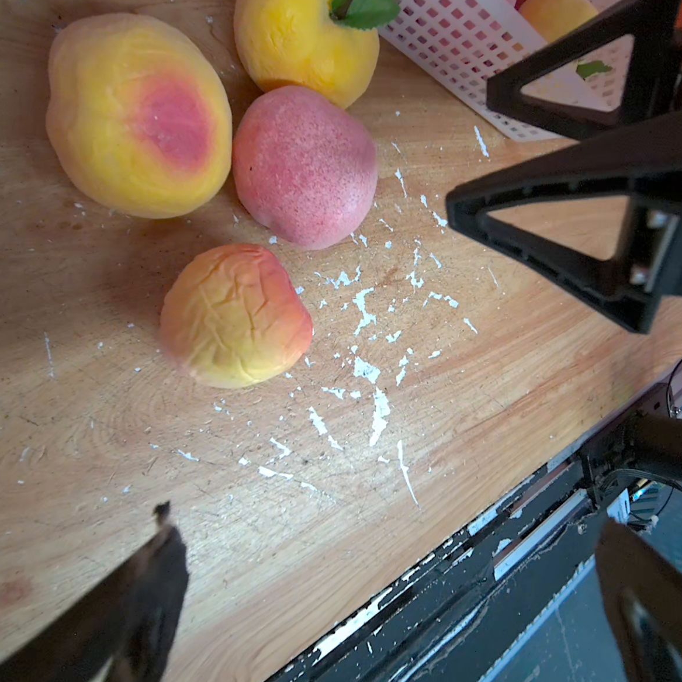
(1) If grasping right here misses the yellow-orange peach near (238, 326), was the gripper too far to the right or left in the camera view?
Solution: Right.
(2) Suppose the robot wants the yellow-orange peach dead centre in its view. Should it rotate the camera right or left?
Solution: Left.
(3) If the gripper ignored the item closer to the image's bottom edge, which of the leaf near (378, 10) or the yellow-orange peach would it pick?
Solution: The leaf.
